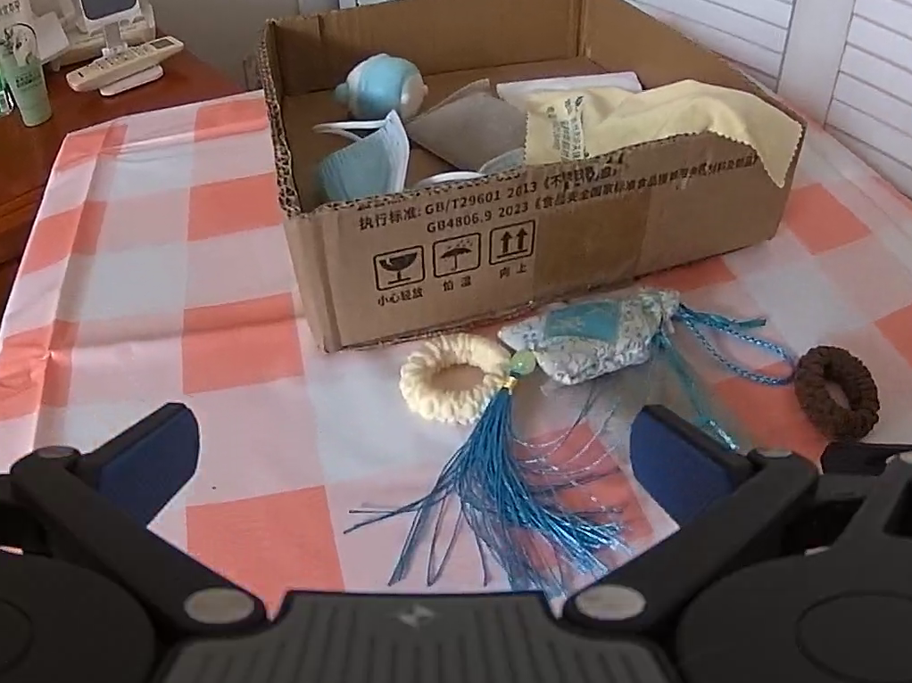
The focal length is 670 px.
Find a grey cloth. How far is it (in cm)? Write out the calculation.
Position in the image: (468, 132)
Endpoints: (428, 150), (516, 105)
Size in the image = √((516 - 428)² + (150 - 105)²) = 99 px
Physical size ≈ 5.7 cm
Depth = focal length × physical size / size in the image = 670 × 5.7 / 99 = 38.6 cm
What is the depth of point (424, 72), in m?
0.479
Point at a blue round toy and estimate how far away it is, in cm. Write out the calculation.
Position in the image: (378, 87)
Endpoints: (336, 86), (426, 86)
Size in the image = 426 - 336 = 90 px
Physical size ≈ 5.4 cm
Depth = focal length × physical size / size in the image = 670 × 5.4 / 90 = 40.2 cm
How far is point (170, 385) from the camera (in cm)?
27.5
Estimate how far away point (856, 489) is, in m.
0.073
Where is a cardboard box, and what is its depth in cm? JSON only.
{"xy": [512, 261], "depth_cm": 27.9}
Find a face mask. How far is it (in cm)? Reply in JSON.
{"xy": [365, 163], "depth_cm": 31.8}
